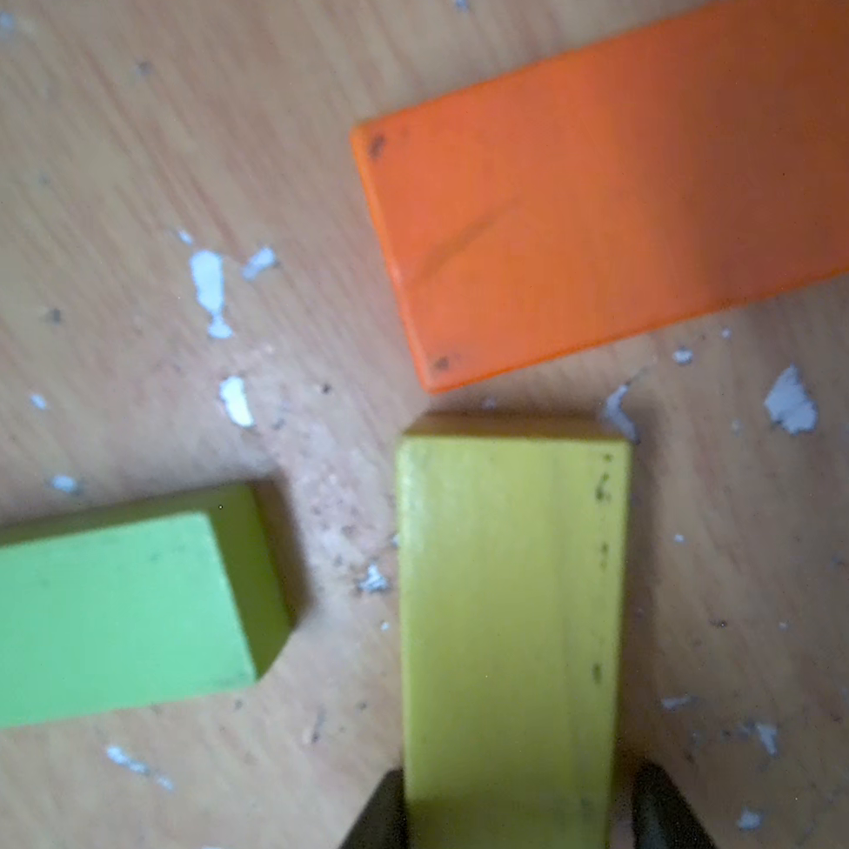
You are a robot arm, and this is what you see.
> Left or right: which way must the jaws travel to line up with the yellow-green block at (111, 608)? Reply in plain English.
To reach the yellow-green block at (111, 608), the hand has to go left.
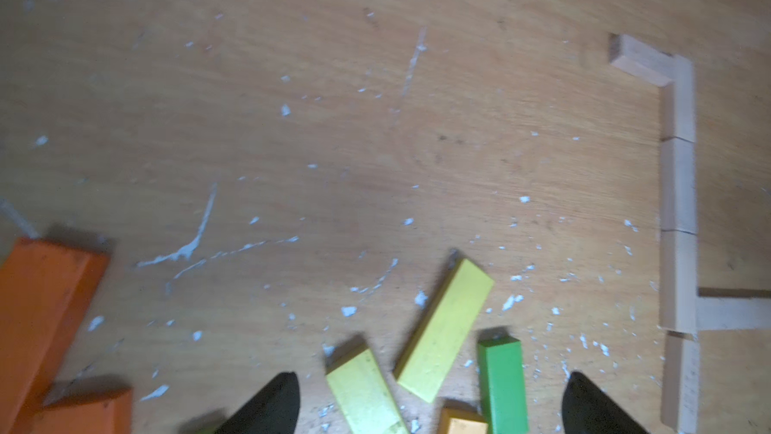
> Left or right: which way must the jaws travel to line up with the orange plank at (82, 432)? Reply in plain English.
To reach the orange plank at (82, 432), the hand has to go left.
